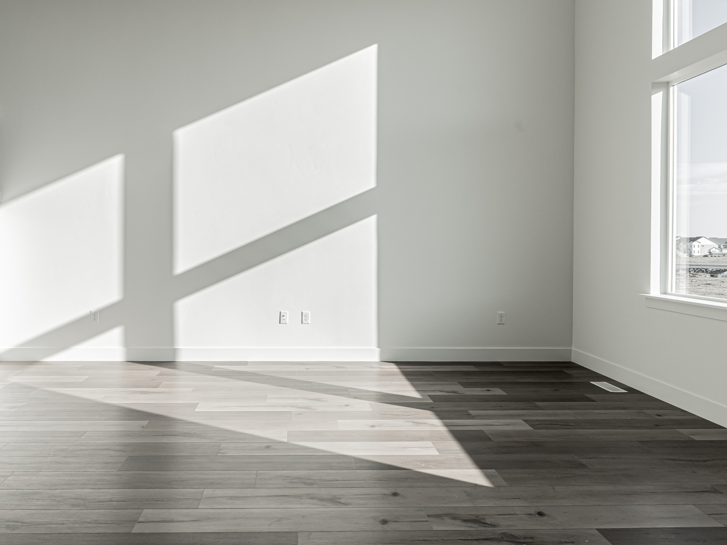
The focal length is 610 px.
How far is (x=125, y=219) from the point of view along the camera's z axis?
180 inches

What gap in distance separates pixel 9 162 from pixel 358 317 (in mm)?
2971

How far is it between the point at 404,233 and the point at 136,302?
84.6 inches

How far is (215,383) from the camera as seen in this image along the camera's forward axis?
12.9 ft

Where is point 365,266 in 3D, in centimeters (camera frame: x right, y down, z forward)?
(1, -5, 480)

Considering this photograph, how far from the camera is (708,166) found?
3610 mm

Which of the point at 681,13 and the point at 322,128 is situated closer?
the point at 681,13

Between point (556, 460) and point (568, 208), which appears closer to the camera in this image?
point (556, 460)

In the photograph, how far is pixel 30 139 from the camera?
14.7 ft

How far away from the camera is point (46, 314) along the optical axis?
4536mm

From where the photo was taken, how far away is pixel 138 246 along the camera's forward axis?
460 centimetres

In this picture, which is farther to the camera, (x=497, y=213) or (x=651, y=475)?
(x=497, y=213)

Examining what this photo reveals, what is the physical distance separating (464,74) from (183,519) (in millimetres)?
3923

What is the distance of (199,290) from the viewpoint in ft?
15.3

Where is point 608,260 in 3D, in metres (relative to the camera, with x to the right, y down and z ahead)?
(1.71, -0.09, 4.48)

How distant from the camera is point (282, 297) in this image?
4.74 meters

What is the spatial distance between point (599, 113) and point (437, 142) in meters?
1.16

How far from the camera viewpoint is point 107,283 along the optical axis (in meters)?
4.58

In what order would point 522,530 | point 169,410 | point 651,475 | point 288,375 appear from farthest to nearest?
point 288,375 > point 169,410 > point 651,475 > point 522,530

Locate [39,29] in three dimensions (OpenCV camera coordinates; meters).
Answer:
(-2.52, -1.89, 4.46)

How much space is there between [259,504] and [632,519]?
124 centimetres

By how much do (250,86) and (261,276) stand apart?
149cm

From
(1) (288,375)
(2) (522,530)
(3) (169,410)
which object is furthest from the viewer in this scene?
(1) (288,375)
